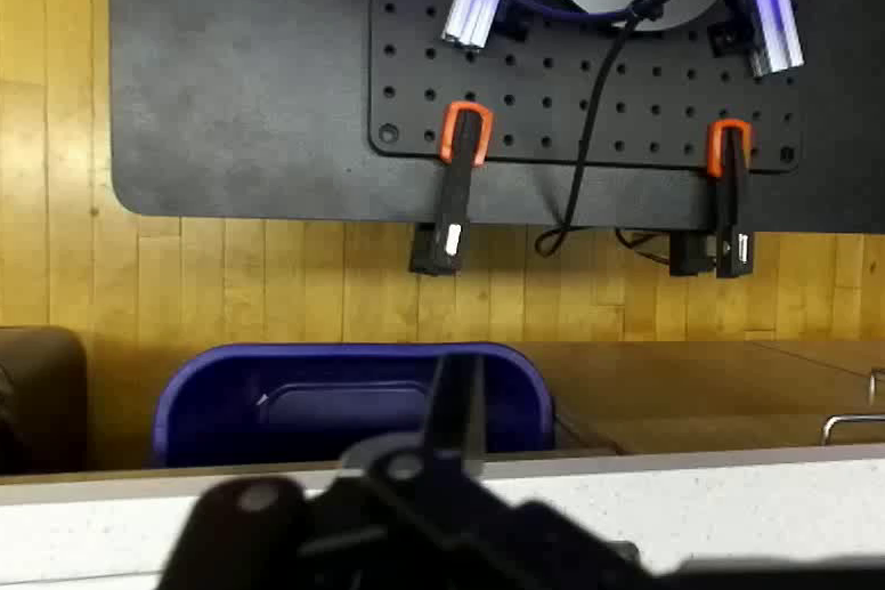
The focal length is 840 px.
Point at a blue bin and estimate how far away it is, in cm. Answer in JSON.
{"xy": [266, 402], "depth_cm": 104.7}
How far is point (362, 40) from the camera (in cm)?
50.5
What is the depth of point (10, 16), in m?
1.099
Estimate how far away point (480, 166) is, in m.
0.528
